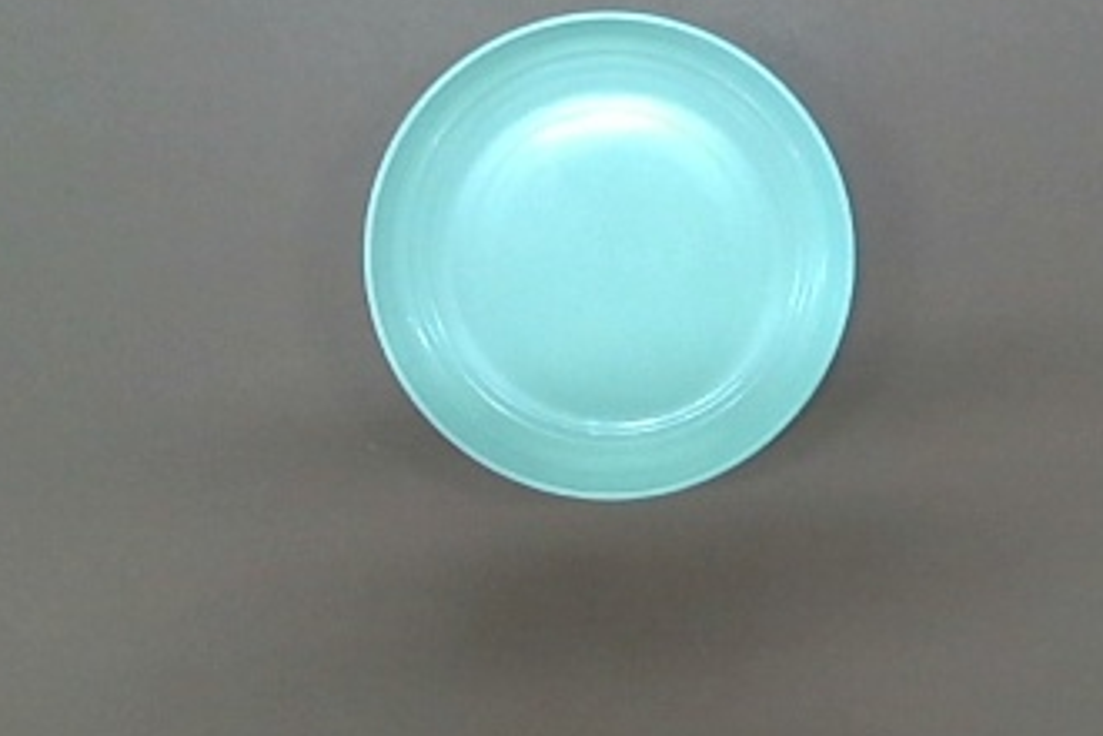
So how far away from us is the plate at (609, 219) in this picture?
about 539 millimeters

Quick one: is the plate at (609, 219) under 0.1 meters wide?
no

